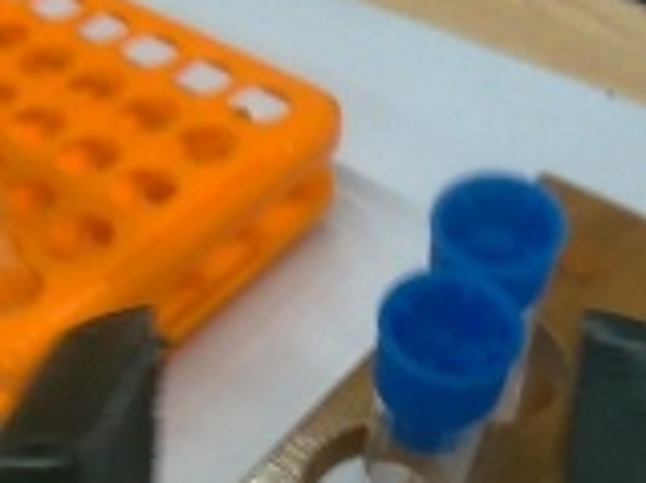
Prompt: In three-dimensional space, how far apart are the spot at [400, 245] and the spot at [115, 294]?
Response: 10.4 cm

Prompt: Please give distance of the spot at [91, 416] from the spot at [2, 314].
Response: 13.4 cm

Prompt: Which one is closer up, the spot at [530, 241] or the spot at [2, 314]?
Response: The spot at [530, 241]

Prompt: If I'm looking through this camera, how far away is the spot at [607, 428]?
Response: 8.6 cm

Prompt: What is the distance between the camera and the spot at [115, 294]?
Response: 20.7 cm

